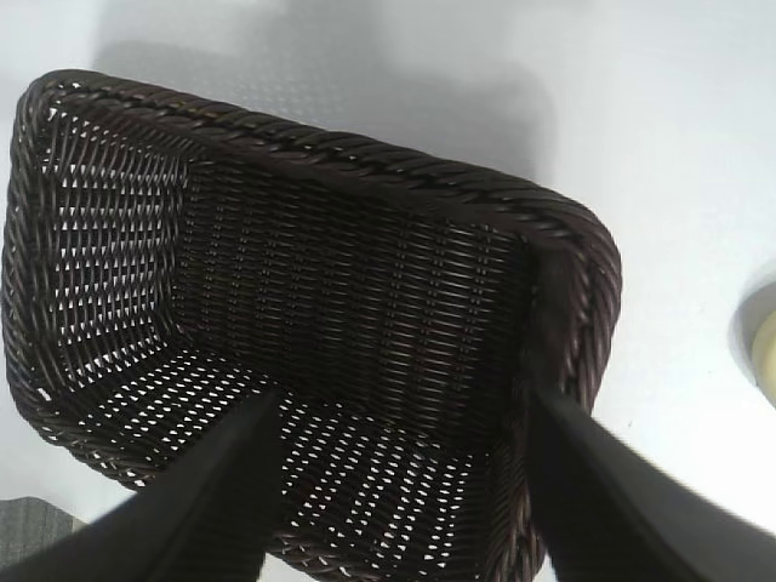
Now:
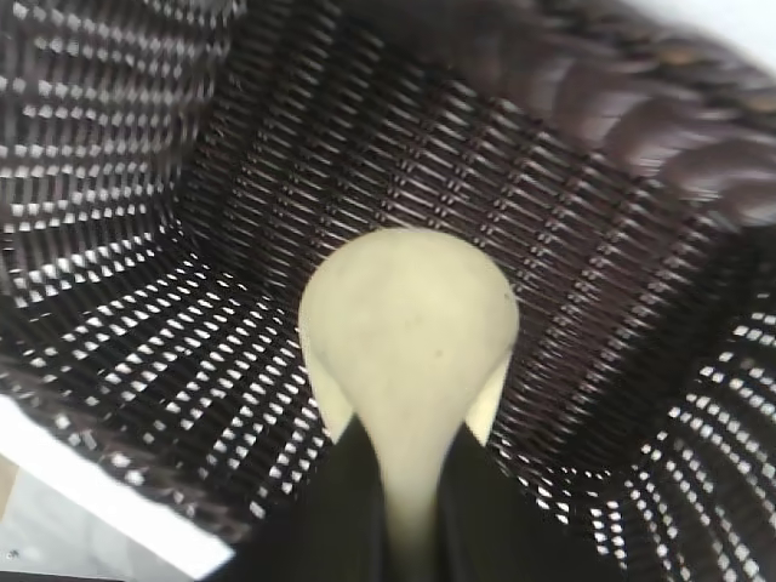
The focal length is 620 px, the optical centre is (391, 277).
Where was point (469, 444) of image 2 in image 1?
on the gripper
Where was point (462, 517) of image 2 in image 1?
on the gripper
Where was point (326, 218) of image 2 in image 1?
[250, 286]
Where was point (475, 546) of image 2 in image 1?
on the gripper
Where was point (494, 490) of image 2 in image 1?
on the gripper
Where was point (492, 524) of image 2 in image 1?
on the gripper
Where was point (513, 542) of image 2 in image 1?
on the gripper
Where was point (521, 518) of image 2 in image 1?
on the gripper
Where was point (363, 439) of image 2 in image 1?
on the gripper
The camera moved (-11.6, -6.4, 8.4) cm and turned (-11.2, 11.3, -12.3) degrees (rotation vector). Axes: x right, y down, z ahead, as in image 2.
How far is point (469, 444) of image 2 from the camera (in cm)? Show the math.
In image 1: it moves with the camera, so can't triangulate
Estimated depth ≈ 9.5 cm
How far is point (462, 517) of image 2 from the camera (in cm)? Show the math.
In image 1: it moves with the camera, so can't triangulate
Estimated depth ≈ 7.6 cm
